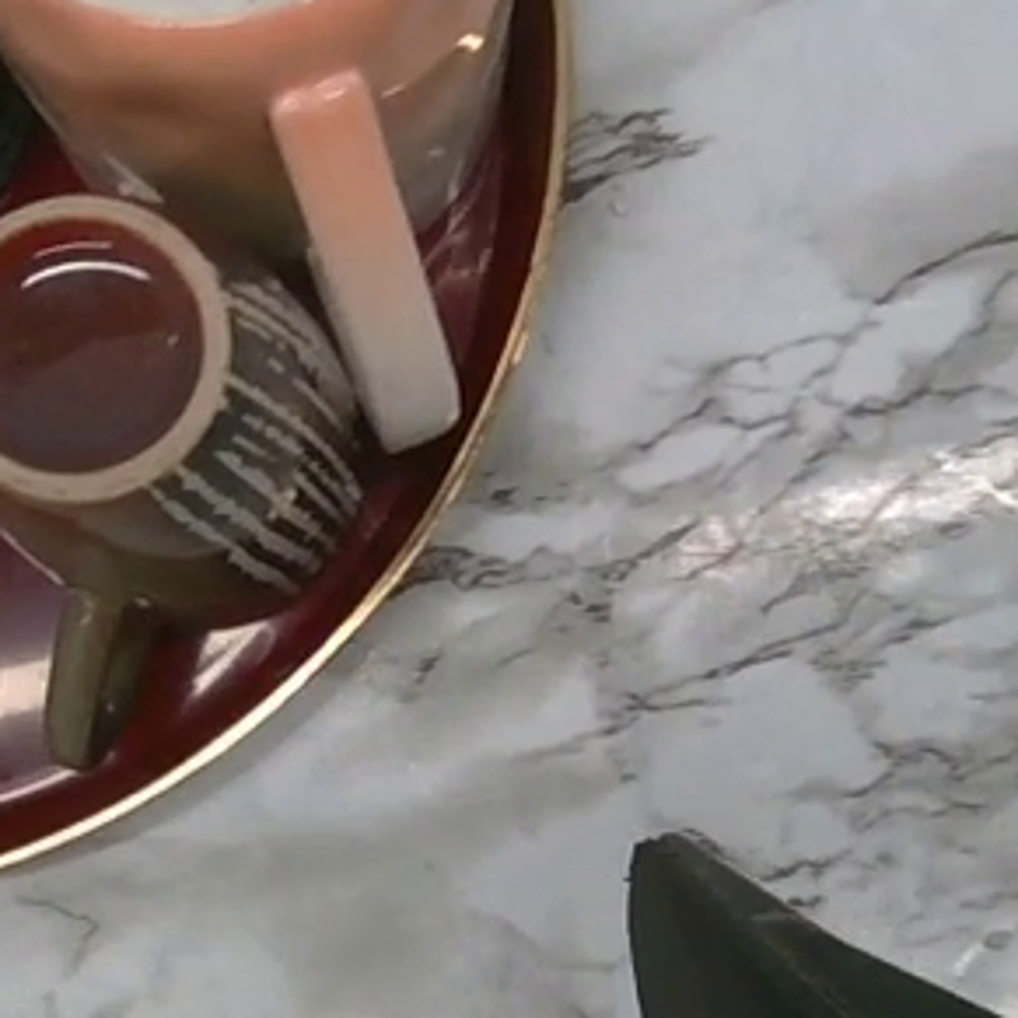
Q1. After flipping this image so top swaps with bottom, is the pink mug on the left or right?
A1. left

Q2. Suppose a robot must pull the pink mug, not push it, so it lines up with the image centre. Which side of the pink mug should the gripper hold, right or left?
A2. right

